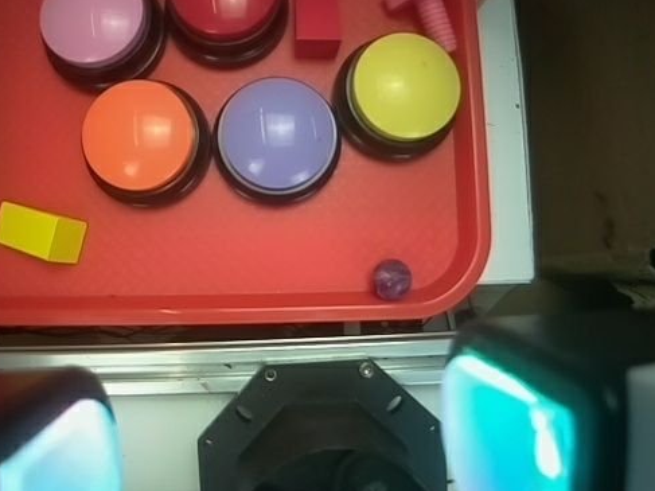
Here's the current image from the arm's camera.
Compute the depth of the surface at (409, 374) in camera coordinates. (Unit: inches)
11.8
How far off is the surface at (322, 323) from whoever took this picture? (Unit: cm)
30.3
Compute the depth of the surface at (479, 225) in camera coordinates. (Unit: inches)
12.2
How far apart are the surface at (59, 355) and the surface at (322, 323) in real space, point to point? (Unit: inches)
6.9
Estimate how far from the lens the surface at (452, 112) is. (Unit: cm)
29.6
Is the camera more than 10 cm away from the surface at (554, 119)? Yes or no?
yes
